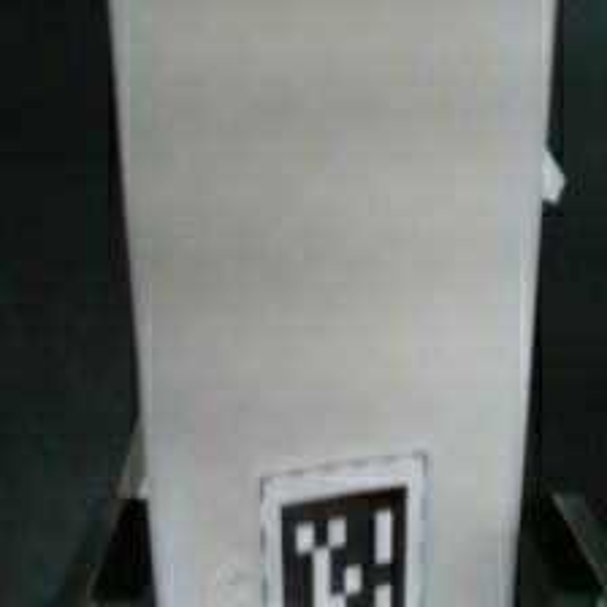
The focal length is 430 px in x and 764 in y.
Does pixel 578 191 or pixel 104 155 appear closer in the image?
pixel 104 155

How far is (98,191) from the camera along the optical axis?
0.680 ft

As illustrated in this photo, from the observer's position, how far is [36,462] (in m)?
0.22

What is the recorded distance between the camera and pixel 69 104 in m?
0.20

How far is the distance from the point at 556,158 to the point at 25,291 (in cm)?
28.2

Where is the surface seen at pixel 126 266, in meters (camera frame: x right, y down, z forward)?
(-0.091, -0.009, 0.215)

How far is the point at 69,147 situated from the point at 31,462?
0.309 ft

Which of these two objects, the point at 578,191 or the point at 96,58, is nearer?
the point at 96,58

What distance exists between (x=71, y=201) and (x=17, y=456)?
0.08 metres

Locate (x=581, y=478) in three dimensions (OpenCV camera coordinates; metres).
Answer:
(0.177, 0.065, 0.278)

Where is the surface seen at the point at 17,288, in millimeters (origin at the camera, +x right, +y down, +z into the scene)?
(-141, -3, 208)

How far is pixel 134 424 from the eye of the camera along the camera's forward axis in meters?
0.23

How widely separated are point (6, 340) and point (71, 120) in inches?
2.76

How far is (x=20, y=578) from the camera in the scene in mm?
229

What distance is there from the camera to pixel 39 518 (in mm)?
226

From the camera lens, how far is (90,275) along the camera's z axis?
212 millimetres

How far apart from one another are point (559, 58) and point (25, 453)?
306 millimetres

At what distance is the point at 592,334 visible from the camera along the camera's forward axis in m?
0.26

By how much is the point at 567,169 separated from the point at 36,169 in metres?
0.28

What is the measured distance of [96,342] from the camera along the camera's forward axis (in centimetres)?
21.7
